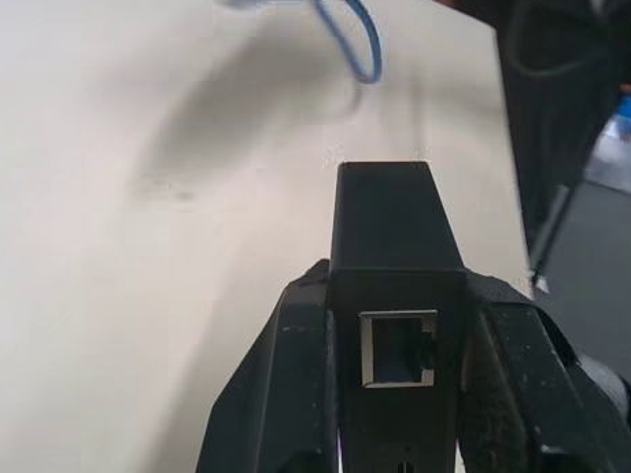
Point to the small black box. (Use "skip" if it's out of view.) column 387, row 236
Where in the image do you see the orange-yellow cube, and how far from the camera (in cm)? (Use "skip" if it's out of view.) skip
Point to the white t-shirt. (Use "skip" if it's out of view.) skip
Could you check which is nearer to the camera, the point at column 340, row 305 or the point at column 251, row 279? point at column 340, row 305
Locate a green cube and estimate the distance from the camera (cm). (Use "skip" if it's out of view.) skip
